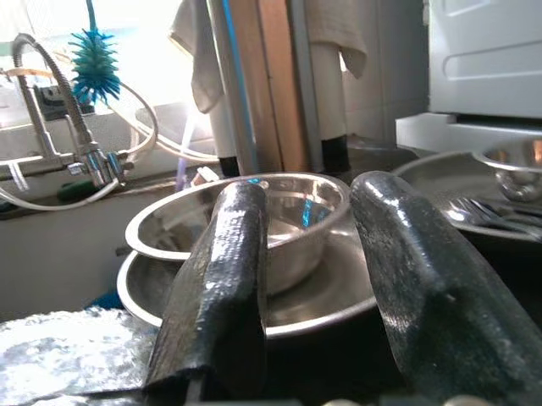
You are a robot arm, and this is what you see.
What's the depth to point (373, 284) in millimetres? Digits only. 87
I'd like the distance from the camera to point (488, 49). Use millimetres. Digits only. 393
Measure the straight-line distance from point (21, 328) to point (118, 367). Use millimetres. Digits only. 62
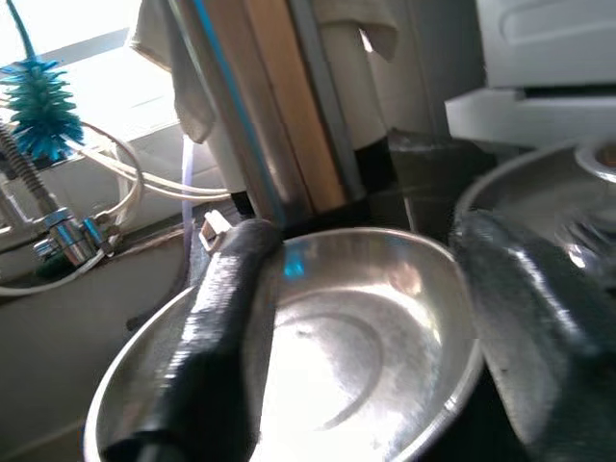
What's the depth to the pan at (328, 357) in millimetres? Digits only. 194
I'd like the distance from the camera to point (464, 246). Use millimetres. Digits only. 89
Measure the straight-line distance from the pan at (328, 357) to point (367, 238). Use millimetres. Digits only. 67
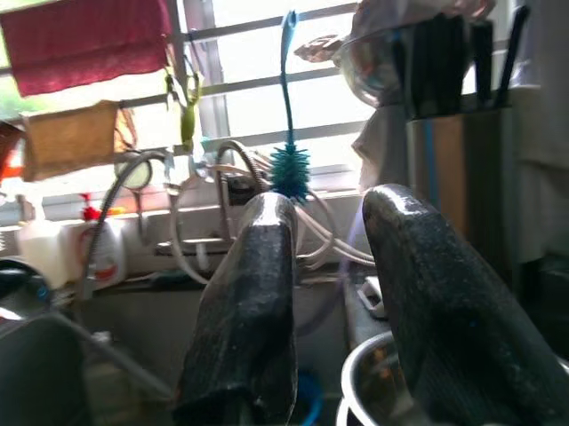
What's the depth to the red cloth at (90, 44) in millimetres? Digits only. 664
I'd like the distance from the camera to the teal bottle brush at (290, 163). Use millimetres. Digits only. 476
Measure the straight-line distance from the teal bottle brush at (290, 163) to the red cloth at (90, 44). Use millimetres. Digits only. 487
